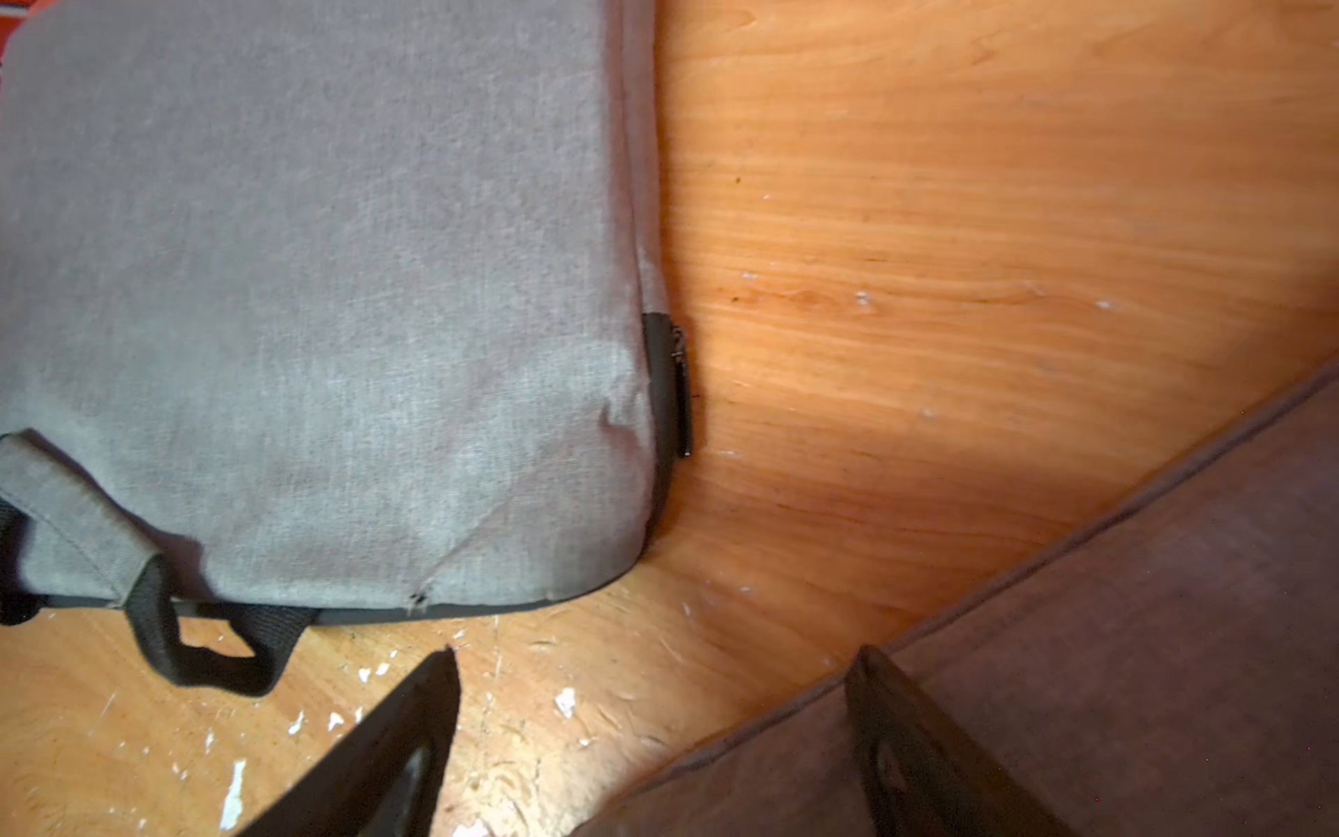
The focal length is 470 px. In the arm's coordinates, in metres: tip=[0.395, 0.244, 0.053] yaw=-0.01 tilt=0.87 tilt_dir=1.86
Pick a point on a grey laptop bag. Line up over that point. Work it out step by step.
Grey laptop bag: at (326, 289)
Going straight down, the gripper lands at: (709, 661)
Offset right in the picture: about -0.105 m
Offset up in the picture: about 0.099 m
Picture right, in the arm's axes = (cos(yaw), sin(yaw)) = (cos(-0.01), sin(-0.01)) = (1.000, -0.010)
Picture up, in the arm's axes = (-sin(yaw), cos(yaw)) = (0.010, 1.000)
Move = offset right * picture right + offset up * picture up = -0.105 * (1.000, -0.010) + 0.099 * (0.010, 1.000) = (-0.104, 0.100) m
Goal = tip + move = (0.395, 0.244) + (-0.104, 0.100) = (0.291, 0.344) m
Length of the move = sqrt((-0.104)^2 + 0.100^2) = 0.144 m
Lined up already (within 0.02 m)? 0.144 >= 0.02, so no
